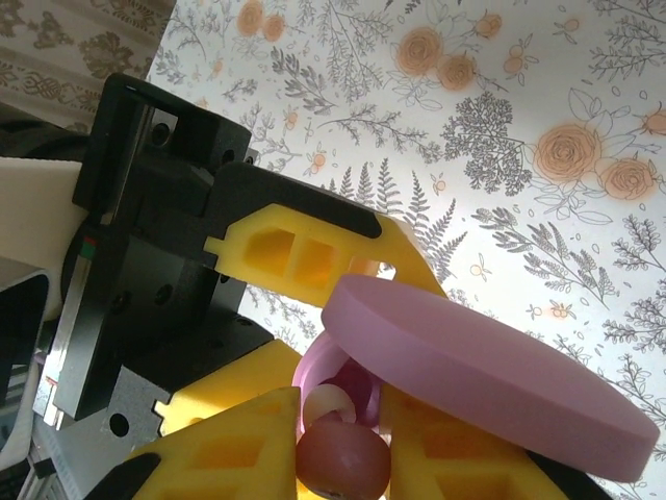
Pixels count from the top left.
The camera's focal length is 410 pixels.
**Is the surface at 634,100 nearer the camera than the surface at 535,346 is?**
No.

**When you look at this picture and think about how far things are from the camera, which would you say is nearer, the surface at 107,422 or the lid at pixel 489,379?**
The lid at pixel 489,379.

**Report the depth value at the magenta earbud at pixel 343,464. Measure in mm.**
~72 mm.

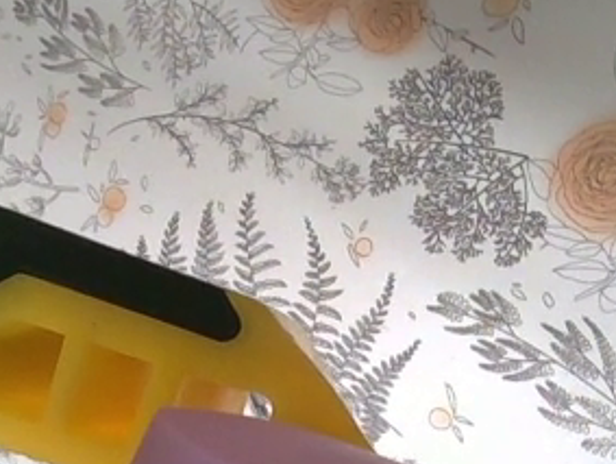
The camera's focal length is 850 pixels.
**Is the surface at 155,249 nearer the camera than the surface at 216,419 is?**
No.

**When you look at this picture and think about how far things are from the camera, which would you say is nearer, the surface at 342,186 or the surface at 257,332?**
The surface at 257,332.

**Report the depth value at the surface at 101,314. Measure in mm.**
~91 mm.

